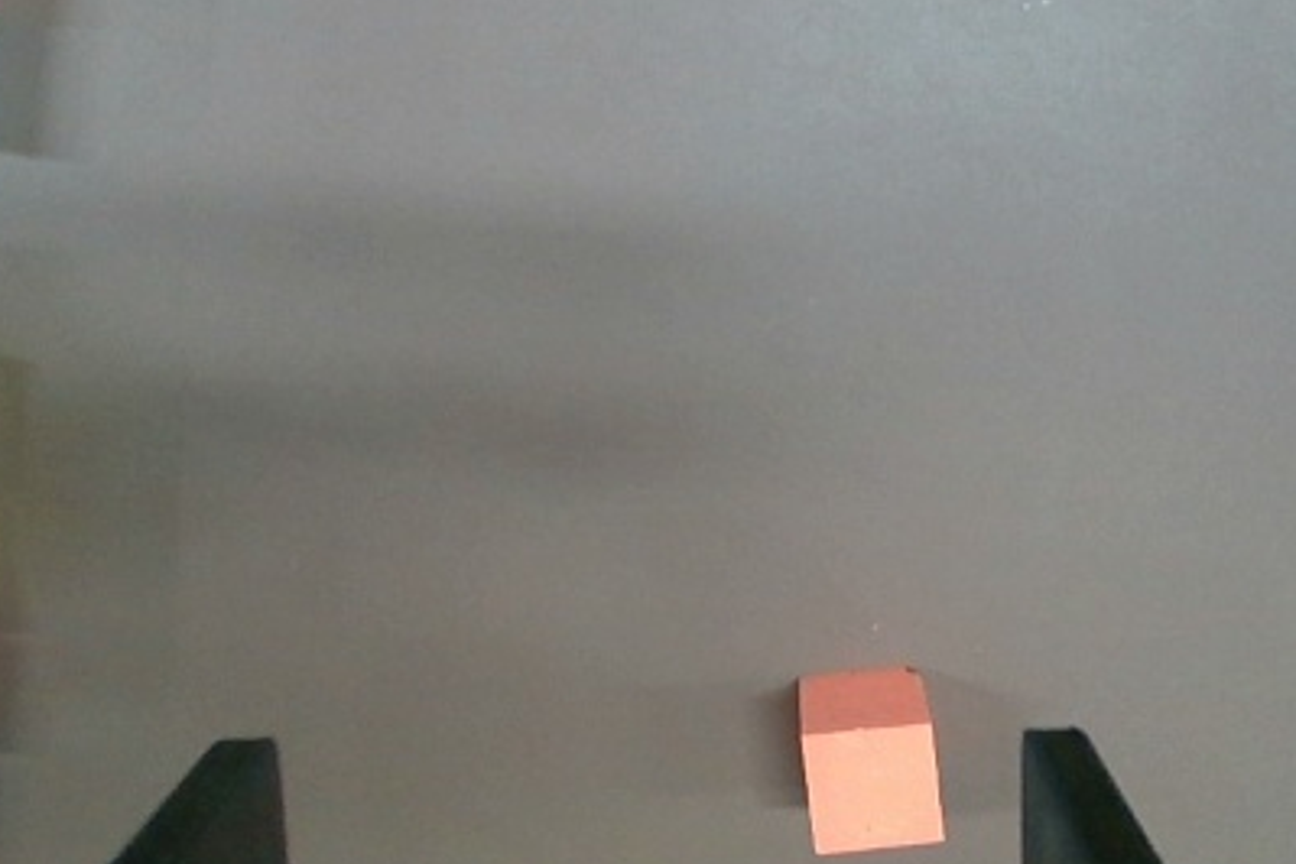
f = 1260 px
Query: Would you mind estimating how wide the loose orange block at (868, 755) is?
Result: 2.4 inches
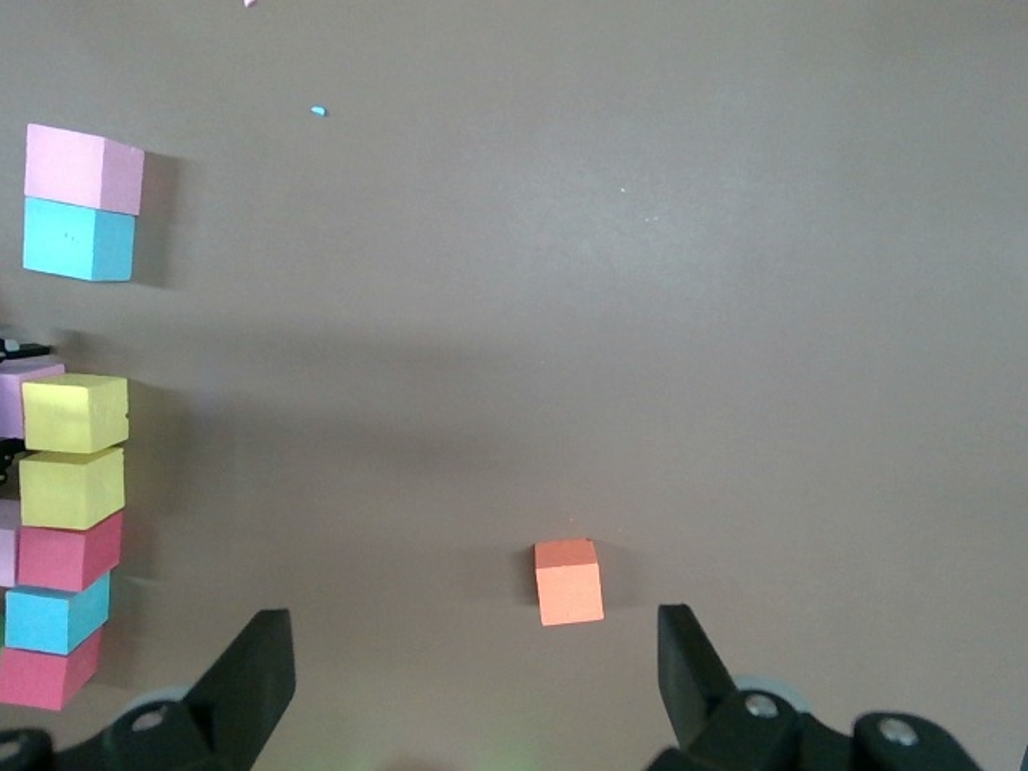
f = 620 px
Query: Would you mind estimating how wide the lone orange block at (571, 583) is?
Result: 2.5 inches
